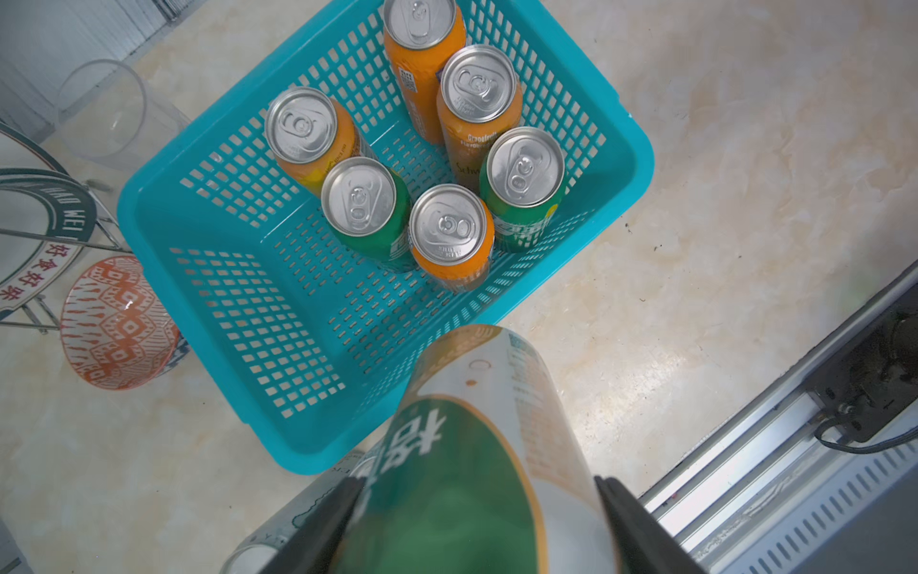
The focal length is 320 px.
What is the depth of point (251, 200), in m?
0.311
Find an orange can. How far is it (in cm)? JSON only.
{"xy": [479, 96], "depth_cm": 22.8}
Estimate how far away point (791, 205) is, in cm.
32.8
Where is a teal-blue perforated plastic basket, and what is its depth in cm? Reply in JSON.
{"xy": [307, 329], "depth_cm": 32.7}
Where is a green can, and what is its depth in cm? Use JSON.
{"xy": [524, 176], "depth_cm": 22.3}
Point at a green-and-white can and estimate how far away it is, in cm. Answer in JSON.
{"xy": [479, 481], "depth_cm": 6.8}
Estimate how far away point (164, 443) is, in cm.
34.2
